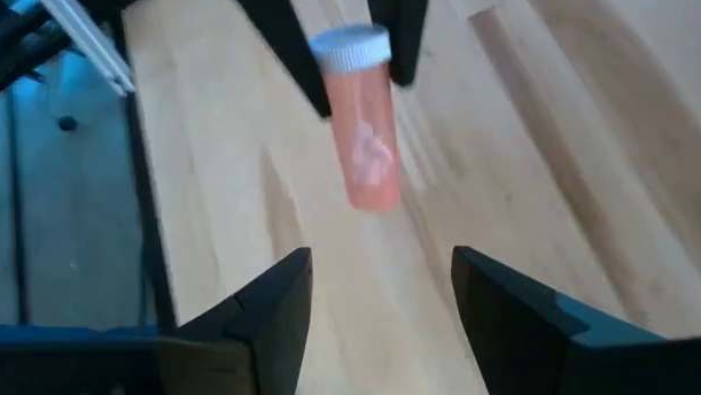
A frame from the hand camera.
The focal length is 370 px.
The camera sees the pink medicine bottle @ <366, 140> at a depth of 0.123m.
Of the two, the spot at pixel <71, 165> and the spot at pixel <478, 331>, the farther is the spot at pixel <71, 165>.
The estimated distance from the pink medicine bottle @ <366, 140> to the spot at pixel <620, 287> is 0.198m.
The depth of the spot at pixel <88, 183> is 1.562m.
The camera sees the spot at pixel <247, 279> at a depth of 0.301m.
